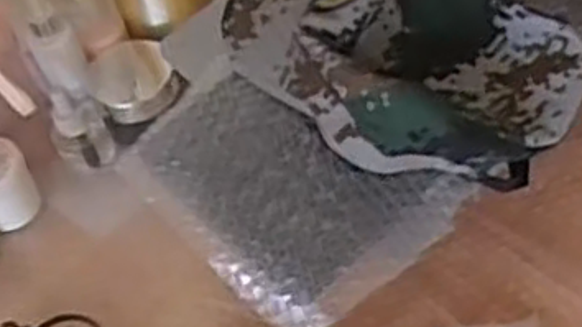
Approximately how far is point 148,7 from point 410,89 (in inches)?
12.76

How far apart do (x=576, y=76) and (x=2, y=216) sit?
1.551 ft

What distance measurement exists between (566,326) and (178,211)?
0.974ft

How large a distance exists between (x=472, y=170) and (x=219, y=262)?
187mm

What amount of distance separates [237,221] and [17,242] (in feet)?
0.85

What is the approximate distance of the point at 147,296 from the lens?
0.83 m

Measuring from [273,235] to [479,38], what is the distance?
213 mm

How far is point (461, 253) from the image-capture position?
0.81 meters

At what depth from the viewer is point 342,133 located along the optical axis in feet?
2.33

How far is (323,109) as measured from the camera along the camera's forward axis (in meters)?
0.73

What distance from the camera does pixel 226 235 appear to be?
71.7 cm

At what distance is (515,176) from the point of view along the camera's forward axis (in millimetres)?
732

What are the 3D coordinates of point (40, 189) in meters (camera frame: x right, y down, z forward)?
(-0.212, 0.022, 0.909)

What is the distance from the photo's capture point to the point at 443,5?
0.76m

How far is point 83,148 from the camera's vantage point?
90.9cm

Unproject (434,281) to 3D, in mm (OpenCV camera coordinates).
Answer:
(112, 92, 798)

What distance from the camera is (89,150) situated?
91.3 cm

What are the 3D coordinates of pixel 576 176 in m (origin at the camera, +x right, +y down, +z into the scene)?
(0.232, 0.011, 0.824)
